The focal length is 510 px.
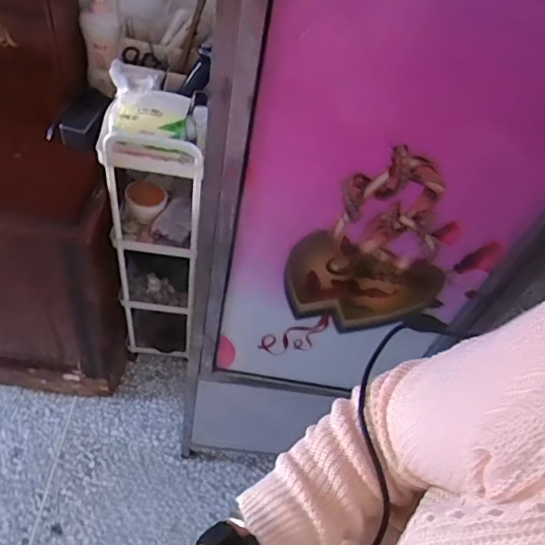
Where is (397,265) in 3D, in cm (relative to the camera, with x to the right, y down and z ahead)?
(17.0, -1.0, 69.9)

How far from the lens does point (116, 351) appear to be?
1.444 meters

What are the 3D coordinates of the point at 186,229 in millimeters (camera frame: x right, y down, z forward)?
(-195, -98, 1160)

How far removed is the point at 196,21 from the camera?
0.944m

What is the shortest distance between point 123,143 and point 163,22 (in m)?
0.275

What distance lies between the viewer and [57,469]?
134.0 cm

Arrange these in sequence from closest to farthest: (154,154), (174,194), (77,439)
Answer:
(154,154) → (174,194) → (77,439)

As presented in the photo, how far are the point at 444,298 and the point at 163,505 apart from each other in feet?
3.200

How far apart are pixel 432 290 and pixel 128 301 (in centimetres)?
84.6

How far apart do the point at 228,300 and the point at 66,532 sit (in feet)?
2.786

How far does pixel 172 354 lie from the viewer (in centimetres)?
153.0

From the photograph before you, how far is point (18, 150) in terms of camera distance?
1.051 m

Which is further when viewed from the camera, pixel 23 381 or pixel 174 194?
pixel 23 381

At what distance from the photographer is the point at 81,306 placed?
1274mm

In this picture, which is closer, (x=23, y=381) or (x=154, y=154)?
(x=154, y=154)

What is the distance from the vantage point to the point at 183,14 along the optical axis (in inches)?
37.89

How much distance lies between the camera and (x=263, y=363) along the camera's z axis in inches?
37.42

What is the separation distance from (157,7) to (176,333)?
857mm

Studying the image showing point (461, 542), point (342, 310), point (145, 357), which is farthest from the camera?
point (145, 357)

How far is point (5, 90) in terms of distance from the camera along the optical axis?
1.014 meters

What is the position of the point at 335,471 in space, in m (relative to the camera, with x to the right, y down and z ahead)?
(0.048, 0.151, 0.387)

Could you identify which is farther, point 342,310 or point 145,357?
point 145,357

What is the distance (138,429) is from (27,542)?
0.363 metres
